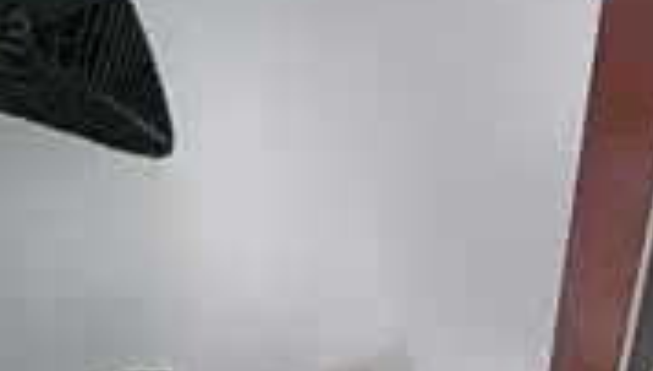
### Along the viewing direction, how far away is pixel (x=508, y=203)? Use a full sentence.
The camera depth at pixel (x=508, y=203) is 18.0 inches.

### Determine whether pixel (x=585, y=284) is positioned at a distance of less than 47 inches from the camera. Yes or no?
No.

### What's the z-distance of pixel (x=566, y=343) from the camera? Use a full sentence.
The distance between the camera and pixel (x=566, y=343) comes out to 114.0 inches.

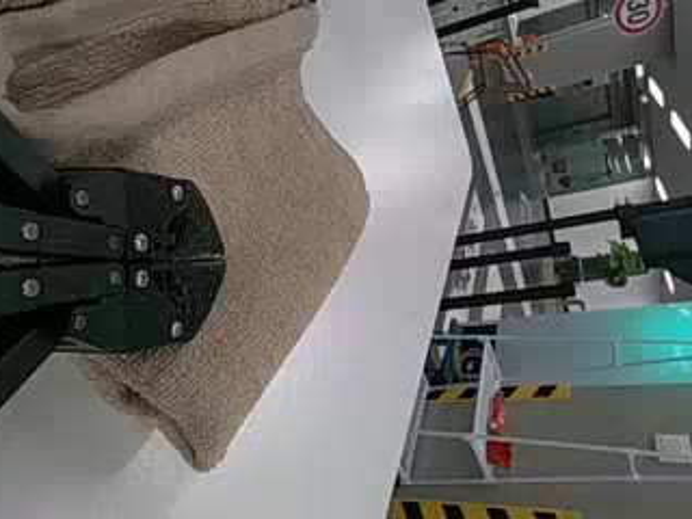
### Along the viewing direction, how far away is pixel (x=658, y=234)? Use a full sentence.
The camera depth at pixel (x=658, y=234) is 71.6 inches.

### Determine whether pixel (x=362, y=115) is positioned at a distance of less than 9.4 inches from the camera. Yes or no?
No.

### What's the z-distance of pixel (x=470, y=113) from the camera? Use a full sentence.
The distance between the camera and pixel (x=470, y=113) comes out to 199.1 inches.

